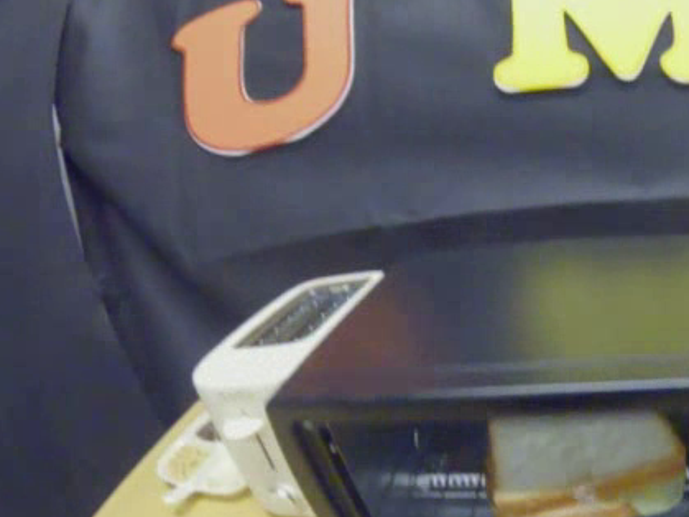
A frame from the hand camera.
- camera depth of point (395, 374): 23.8 cm
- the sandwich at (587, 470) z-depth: 21.8 cm
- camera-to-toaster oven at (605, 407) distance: 17.7 cm
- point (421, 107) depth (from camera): 69.4 cm
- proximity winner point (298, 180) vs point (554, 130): point (554, 130)
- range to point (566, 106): 62.0 cm
